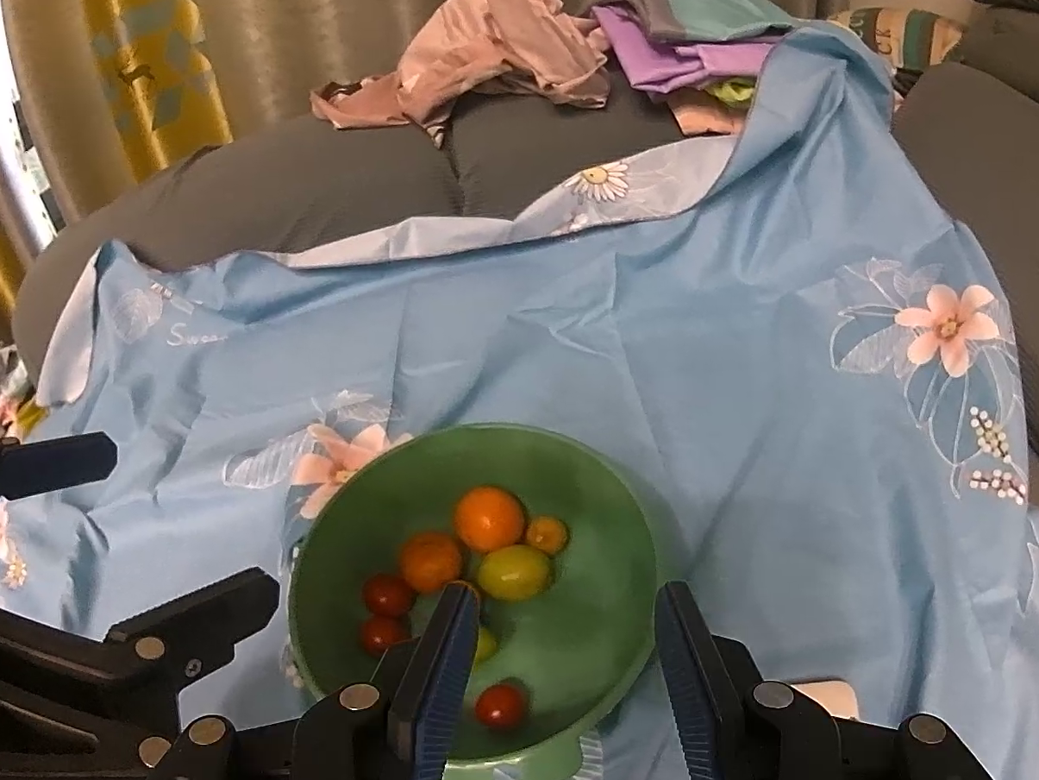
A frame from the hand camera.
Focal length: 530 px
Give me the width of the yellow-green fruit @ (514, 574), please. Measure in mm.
46 millimeters.
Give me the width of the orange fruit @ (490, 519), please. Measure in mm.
46 millimeters.
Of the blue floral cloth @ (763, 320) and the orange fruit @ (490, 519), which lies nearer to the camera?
The orange fruit.
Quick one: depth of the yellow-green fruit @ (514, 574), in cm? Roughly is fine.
32 centimeters.
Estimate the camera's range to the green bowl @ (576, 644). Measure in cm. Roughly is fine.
31 centimeters.
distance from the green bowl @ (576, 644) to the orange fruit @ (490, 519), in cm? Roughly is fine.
10 centimeters.
